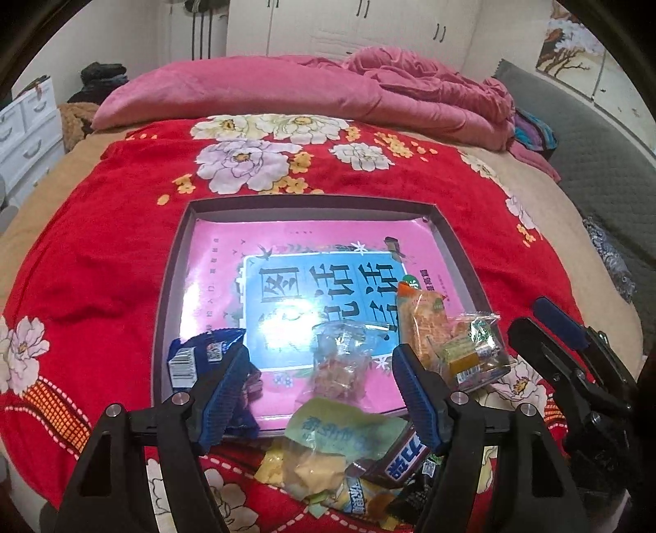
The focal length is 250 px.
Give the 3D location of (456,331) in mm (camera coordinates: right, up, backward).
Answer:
(120, -44, -202)

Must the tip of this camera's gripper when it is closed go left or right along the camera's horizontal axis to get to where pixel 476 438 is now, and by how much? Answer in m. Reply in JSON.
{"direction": "right", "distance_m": 0.045}

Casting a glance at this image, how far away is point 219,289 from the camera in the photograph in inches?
8.59

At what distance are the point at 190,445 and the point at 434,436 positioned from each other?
0.073 metres

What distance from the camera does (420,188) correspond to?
0.346 metres

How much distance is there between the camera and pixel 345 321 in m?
0.219

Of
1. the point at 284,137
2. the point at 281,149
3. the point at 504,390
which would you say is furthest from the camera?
the point at 284,137

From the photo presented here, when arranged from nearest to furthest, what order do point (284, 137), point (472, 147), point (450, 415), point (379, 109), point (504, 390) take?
point (450, 415), point (504, 390), point (284, 137), point (379, 109), point (472, 147)

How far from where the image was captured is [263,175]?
31.7cm

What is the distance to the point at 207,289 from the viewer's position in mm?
215

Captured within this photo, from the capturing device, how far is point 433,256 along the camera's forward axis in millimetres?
281

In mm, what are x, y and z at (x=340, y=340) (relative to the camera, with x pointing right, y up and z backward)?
(11, -40, -169)

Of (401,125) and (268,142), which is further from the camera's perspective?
(401,125)

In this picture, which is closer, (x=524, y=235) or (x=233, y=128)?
(x=524, y=235)

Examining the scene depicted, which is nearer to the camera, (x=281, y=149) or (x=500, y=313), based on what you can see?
(x=500, y=313)

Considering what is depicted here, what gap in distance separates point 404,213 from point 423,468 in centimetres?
27.8

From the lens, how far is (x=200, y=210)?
0.813 ft

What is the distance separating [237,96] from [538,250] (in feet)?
2.211

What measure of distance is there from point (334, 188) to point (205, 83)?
443 millimetres

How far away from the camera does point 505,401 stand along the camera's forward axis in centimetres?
18.5

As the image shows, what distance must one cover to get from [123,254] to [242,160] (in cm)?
21.1

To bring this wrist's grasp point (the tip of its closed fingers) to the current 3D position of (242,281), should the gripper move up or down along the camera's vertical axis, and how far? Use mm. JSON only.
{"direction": "up", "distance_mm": 35}

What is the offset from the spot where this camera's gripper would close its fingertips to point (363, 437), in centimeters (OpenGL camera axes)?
(2.7, -6.9, -1.4)

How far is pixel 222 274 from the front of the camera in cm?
22.7

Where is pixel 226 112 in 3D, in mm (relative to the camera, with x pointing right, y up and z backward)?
(-210, 368, -431)

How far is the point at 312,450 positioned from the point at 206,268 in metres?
0.184

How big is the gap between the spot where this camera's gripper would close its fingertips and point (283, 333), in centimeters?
8.4
